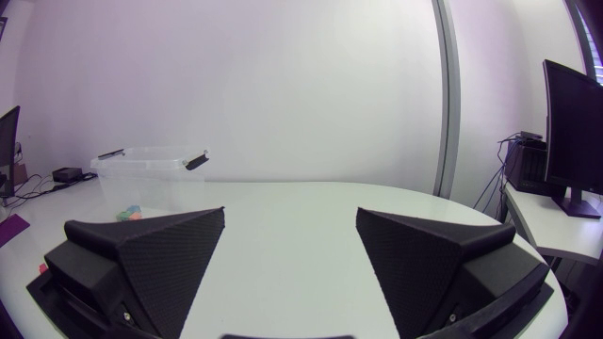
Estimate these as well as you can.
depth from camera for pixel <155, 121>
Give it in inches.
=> 29.4 inches
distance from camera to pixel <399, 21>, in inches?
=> 27.3 inches
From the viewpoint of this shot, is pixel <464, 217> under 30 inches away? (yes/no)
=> yes
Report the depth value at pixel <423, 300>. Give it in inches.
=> 1.9 inches
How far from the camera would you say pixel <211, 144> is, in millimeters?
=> 780 millimeters
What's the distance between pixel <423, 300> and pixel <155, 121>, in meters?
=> 0.947 meters
